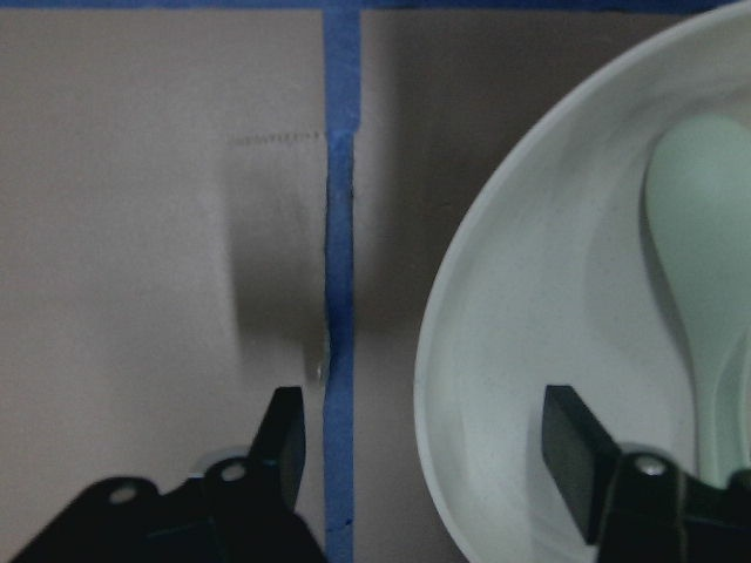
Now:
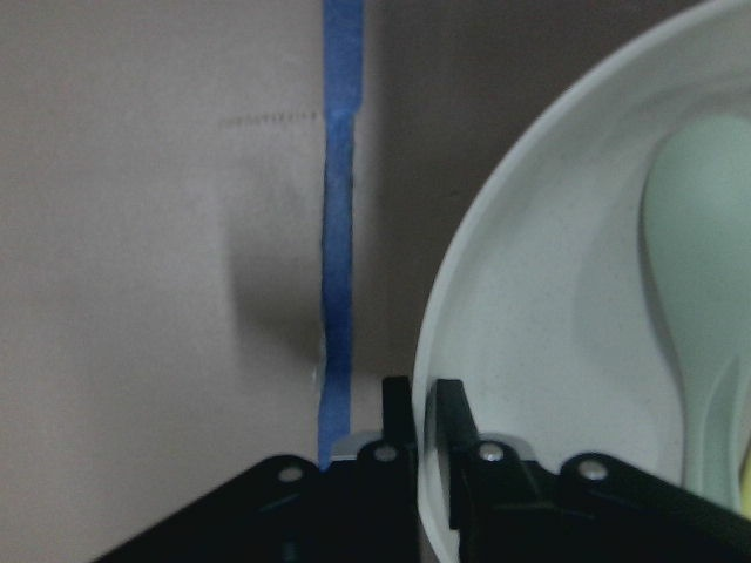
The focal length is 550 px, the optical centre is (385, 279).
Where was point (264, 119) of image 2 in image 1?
[273, 139]
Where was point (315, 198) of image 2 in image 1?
[318, 209]
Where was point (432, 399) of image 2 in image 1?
moved
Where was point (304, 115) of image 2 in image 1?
[308, 135]
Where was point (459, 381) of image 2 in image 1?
moved
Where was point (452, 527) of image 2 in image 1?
moved
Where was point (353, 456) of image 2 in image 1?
on the gripper
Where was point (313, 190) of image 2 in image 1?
[317, 202]
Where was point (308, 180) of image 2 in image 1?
[312, 192]
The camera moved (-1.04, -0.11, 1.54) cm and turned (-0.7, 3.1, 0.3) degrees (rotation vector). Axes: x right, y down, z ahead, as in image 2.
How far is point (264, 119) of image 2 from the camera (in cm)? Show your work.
In image 1: (273, 139)
Lens distortion: small
With the camera's turn undone = (273, 139) rotated by (0.7, -3.1, -0.3) degrees = (240, 131)
Parallax in x = 240 - 264 = -24 px
Pixels from centre = 240 - 385 = -145 px
Depth = (focal length × move right - pixels from centre × move ahead) / parallax = (550 × (-1.04) - (-145) × 1.54) / (-24) = (-572 - (-223.3)) / (-24) = -348.7 / (-24) = 14.5 cm
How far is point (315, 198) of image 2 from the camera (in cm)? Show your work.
In image 1: (318, 209)
Lens distortion: small
With the camera's turn undone = (318, 209) rotated by (0.7, -3.1, -0.3) degrees = (287, 202)
Parallax in x = 287 - 315 = -28 px
Pixels from centre = 287 - 385 = -98 px
Depth = (focal length × move right - pixels from centre × move ahead) / parallax = (550 × (-1.04) - (-98) × 1.54) / (-28) = (-572 - (-150.92)) / (-28) = -421.08 / (-28) = 15.0 cm
